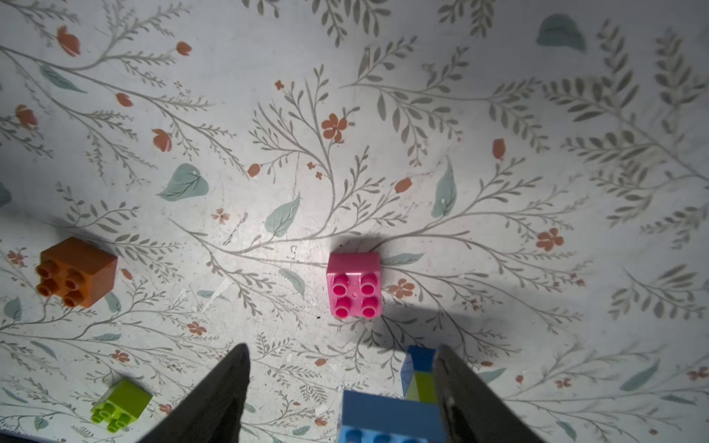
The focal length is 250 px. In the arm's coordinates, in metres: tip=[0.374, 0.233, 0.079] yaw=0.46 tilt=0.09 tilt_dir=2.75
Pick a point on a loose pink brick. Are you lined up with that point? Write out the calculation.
Loose pink brick: at (355, 285)
Spot straight below the gripper: (351, 275)
Gap right in the picture ≈ 0.001 m
Gap up in the picture ≈ -0.006 m
Picture right, in the arm's axes = (cos(yaw), sin(yaw)) = (cos(0.46), sin(0.46)) = (0.896, 0.444)
Picture up, in the arm's axes = (-sin(yaw), cos(yaw)) = (-0.444, 0.896)
Move = gap right × picture right + gap up × picture up = 0.001 × (0.896, 0.444) + (-0.006) × (-0.444, 0.896) = (0.004, -0.005) m
Target = tip + move = (0.374, 0.233) + (0.004, -0.005) = (0.378, 0.228) m
Length of the move = √(0.004² + (-0.005)²) = 0.006 m
Lined up (within 0.02 m)? 0.006 < 0.02, so yes
